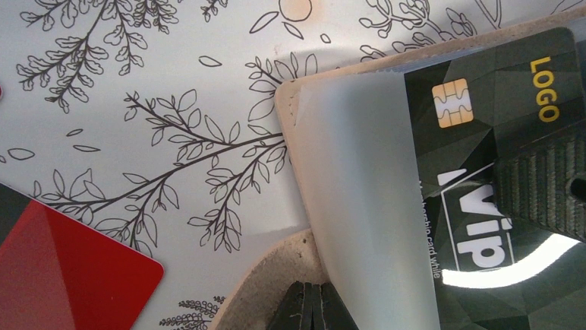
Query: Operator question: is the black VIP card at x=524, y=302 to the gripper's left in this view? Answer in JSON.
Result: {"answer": false}
